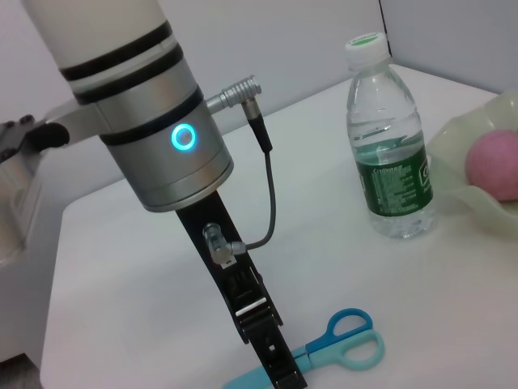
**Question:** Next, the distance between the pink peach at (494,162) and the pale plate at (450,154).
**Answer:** About 5.0cm.

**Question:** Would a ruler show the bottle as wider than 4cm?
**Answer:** Yes

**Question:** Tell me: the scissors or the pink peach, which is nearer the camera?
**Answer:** The scissors are the nearer one.

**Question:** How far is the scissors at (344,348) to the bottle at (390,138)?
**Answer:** About 16.7cm apart.

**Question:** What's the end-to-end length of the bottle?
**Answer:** close to 17.9cm

